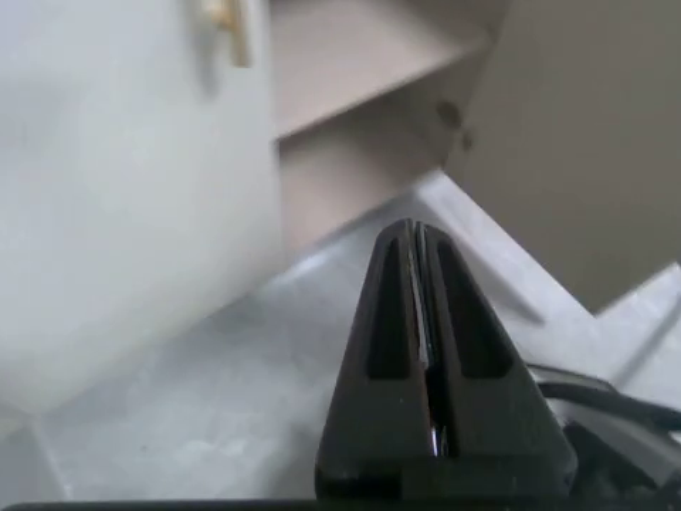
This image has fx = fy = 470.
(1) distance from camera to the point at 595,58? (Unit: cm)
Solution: Relative to the camera, the point at 595,58 sits at a depth of 54.1 cm.
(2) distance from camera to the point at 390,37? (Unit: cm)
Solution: Relative to the camera, the point at 390,37 sits at a depth of 61.6 cm.
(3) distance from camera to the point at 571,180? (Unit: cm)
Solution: Relative to the camera, the point at 571,180 sits at a depth of 66.3 cm.
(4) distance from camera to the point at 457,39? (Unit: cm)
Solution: Relative to the camera, the point at 457,39 sits at a depth of 63.1 cm.
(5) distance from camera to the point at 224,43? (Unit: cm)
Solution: Relative to the camera, the point at 224,43 sits at a depth of 36.8 cm.
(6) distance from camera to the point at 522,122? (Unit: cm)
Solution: Relative to the camera, the point at 522,122 sits at a depth of 67.5 cm.
